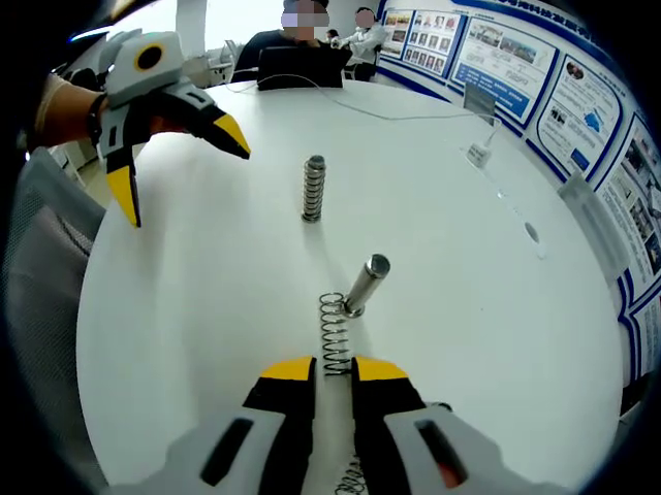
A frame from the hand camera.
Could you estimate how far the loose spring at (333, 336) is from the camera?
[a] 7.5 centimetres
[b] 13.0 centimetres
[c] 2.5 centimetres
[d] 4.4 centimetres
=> [b] 13.0 centimetres
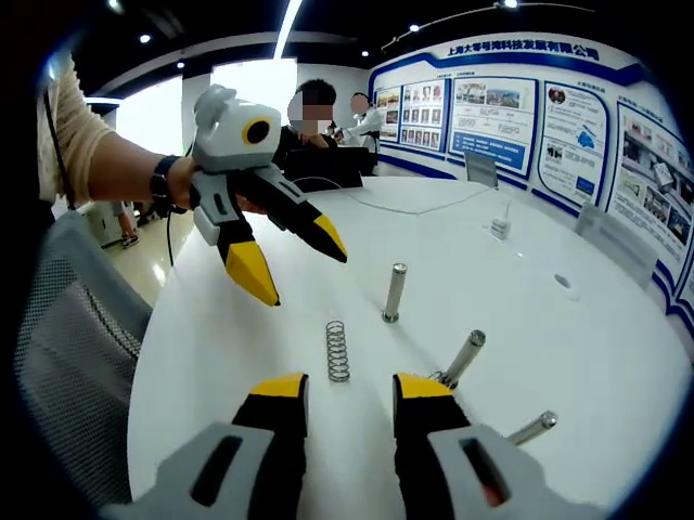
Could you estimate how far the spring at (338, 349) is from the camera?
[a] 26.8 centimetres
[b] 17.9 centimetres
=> [b] 17.9 centimetres
